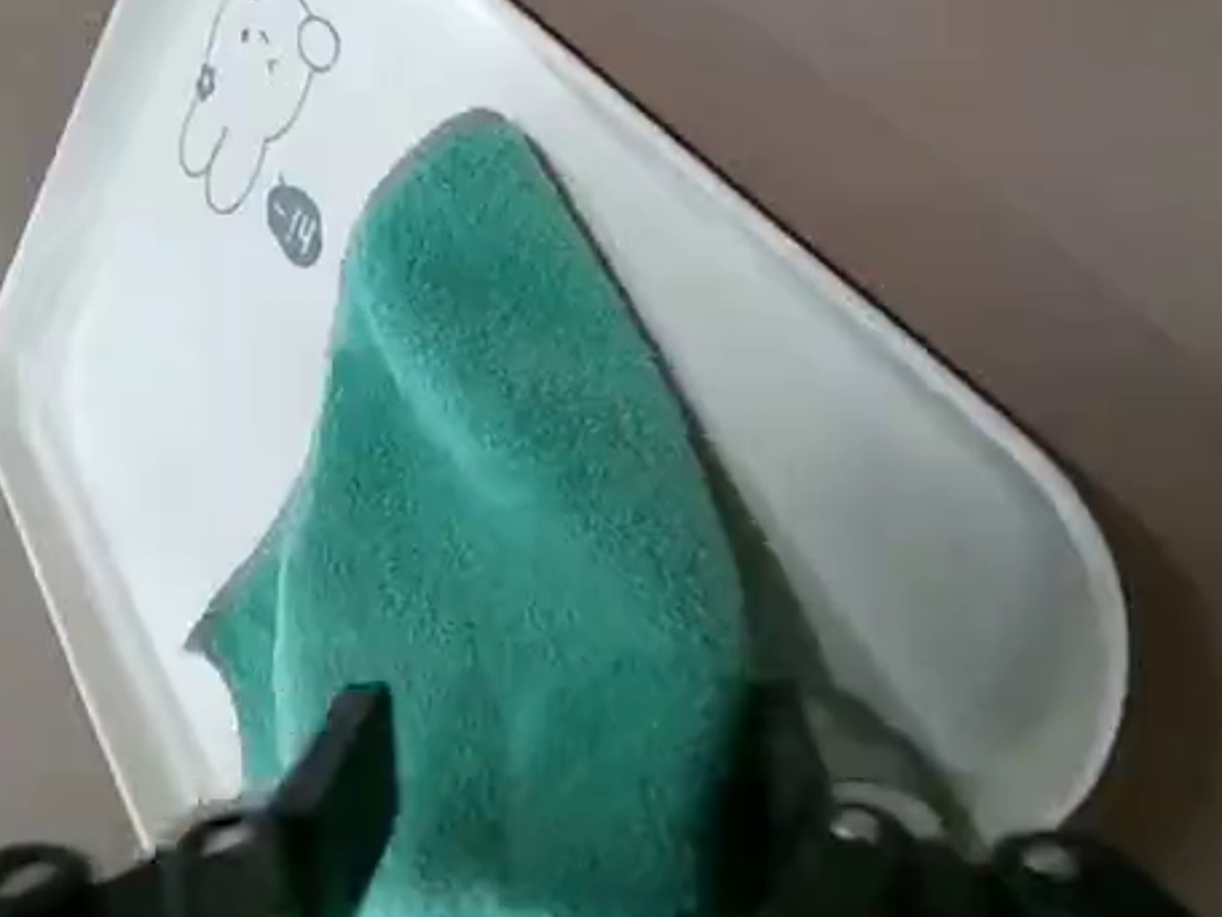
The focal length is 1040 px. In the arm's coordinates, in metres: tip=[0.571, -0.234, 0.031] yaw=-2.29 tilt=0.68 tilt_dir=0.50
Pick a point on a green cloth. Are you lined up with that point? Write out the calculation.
Green cloth: at (499, 542)
Going straight down, the gripper lands at: (573, 716)
Gap right in the image ~ -0.015 m
Gap up in the image ~ 0.025 m
Image right, in the arm's axes = (cos(yaw), sin(yaw)) = (cos(-2.29), sin(-2.29)) = (-0.659, -0.752)
Image up, in the arm's axes = (-sin(yaw), cos(yaw)) = (0.752, -0.659)
Move = gap right * image right + gap up * image up = -0.015 * (-0.659, -0.752) + 0.025 * (0.752, -0.659) = (0.029, -0.005) m
New position = tip + move = (0.571, -0.234) + (0.029, -0.005) = (0.600, -0.239) m
Distance to move = sqrt(0.029**2 + (-0.005)**2) = 0.029 m
Lined up (within 0.02 m)? 0.029 >= 0.02, so no
